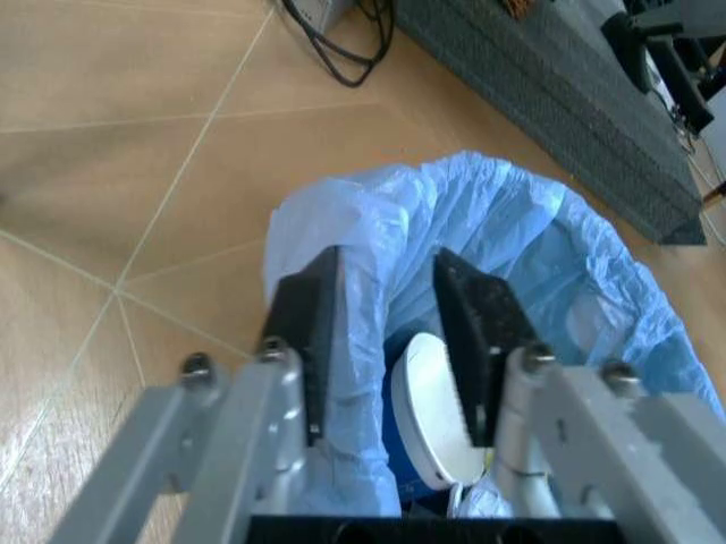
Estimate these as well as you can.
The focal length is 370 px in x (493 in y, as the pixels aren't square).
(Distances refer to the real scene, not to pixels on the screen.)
Distance, the spot at x=60, y=112 to the spot at x=420, y=43? Tell me briefly. Roughly 60.4 cm in a straight line.
Say the depth of the spot at x=124, y=32. Tell me briefly. 43.0 cm.
Looking at this photo, what's the depth of the spot at x=18, y=98? Answer in a sentence. It's about 34.8 cm away.
Range to the spot at x=420, y=43? Answer in a sentence. The spot at x=420, y=43 sits about 73.3 cm away.
What's the camera depth reading for the spot at x=60, y=112? Answer in a sentence. Its depth is about 36.0 cm.
Estimate depth: the spot at x=658, y=76. Tell me briefly. Approximately 119.2 cm.
